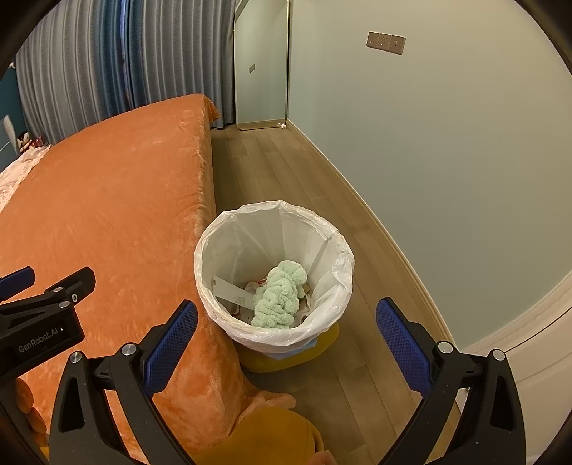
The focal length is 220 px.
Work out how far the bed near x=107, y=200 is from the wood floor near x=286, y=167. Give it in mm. 1160 mm
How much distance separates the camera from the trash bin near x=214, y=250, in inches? 14.2 in
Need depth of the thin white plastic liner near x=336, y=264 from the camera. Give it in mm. 322 mm
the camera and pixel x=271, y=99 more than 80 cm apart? Yes
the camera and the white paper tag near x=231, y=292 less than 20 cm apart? No
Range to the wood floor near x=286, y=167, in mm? 1429 mm
